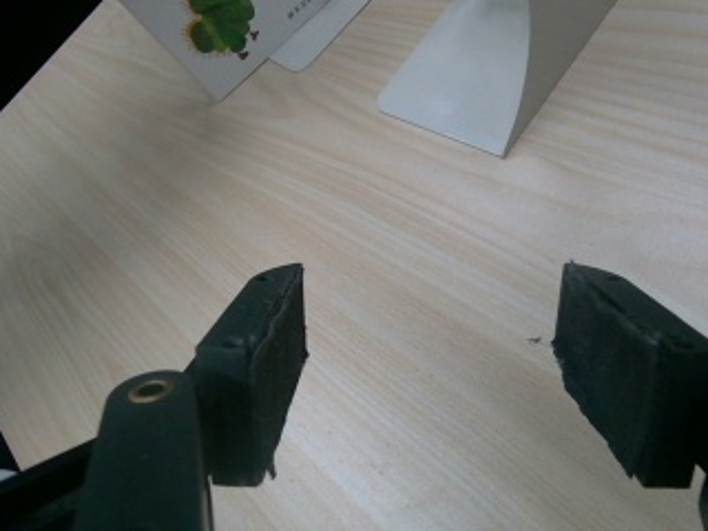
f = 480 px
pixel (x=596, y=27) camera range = 8.7in
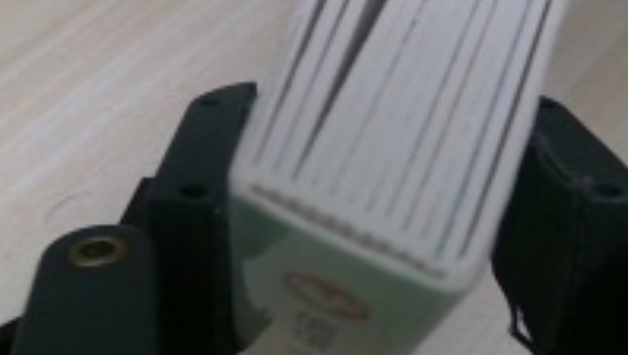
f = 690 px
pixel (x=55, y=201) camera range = 7.0in
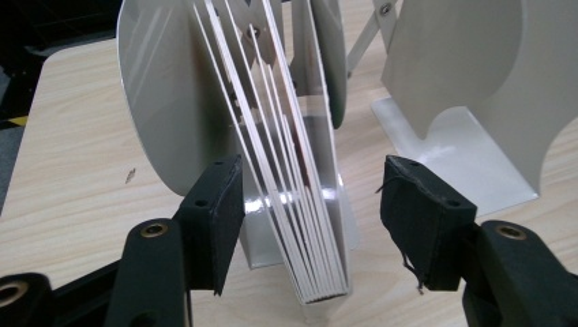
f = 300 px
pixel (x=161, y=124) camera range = 4.2in
